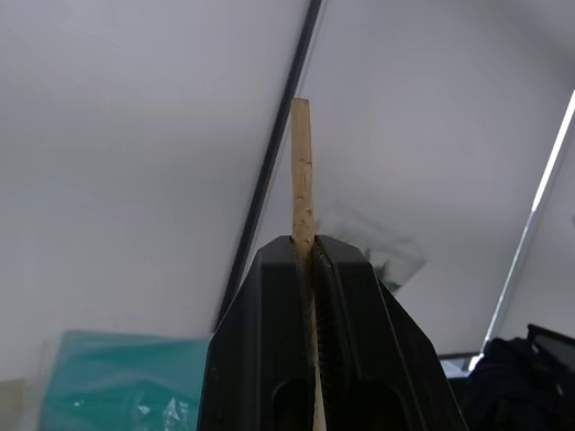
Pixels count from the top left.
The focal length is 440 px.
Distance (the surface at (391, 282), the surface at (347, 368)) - 81 centimeters
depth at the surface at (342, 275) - 8 centimeters
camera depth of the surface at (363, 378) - 6 centimeters
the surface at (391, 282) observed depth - 84 centimeters
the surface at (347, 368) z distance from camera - 6 centimeters
